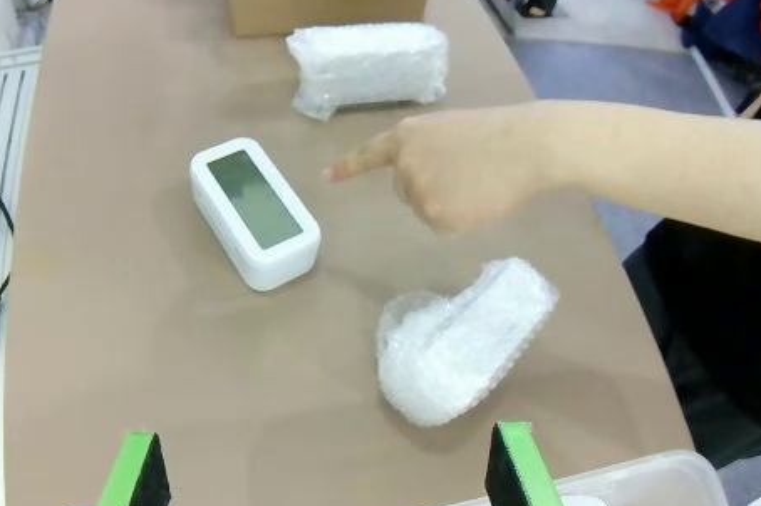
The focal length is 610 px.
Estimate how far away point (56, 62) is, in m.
0.667
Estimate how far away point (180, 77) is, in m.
0.664
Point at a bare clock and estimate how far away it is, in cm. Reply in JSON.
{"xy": [257, 210], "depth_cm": 51.8}
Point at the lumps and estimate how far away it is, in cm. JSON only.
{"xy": [366, 69], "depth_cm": 61.1}
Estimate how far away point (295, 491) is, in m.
0.442
